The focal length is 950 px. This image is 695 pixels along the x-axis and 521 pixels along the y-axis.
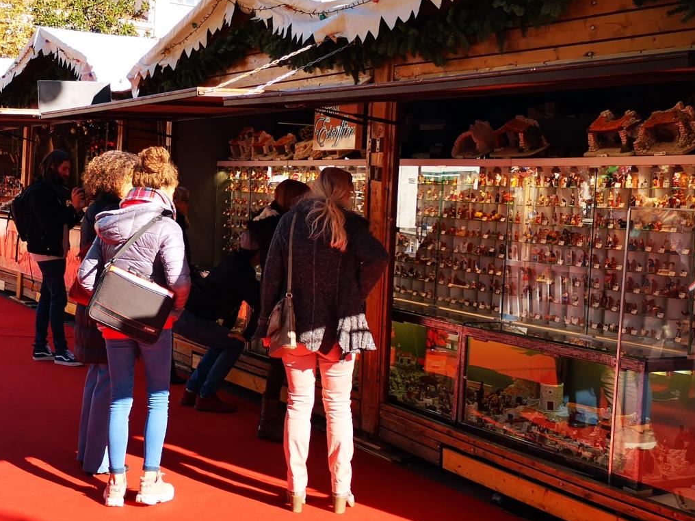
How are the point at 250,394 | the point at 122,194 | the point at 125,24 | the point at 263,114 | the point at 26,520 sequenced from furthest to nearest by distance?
1. the point at 125,24
2. the point at 263,114
3. the point at 250,394
4. the point at 122,194
5. the point at 26,520

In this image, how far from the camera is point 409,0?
5774 millimetres

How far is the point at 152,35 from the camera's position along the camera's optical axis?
1287 inches

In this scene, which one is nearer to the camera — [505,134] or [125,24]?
[505,134]

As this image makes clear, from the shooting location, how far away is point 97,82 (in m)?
9.77

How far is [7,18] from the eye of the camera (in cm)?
2954

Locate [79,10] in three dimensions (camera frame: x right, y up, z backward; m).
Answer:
(-8.47, 7.92, -29.31)

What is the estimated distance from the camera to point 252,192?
9459 millimetres

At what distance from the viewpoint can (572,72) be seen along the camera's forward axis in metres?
4.30

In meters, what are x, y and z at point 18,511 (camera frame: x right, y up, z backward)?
(-1.64, -1.26, -4.64)

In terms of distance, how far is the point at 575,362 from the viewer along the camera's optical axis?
210 inches

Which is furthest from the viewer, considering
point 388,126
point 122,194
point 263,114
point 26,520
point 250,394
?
point 263,114

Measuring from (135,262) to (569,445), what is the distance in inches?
98.2

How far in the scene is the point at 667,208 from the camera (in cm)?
516

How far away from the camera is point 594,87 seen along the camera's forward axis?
4840 mm

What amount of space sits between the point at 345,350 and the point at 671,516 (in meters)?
1.66

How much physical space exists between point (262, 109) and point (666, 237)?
3634 mm

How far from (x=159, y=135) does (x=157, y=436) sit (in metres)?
5.72

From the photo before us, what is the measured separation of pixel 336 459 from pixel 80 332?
1.57 m

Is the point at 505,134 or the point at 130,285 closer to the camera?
the point at 130,285

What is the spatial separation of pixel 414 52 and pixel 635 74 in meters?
2.35

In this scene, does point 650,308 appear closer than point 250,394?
Yes

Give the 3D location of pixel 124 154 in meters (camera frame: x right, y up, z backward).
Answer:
(-1.30, 0.62, -5.45)
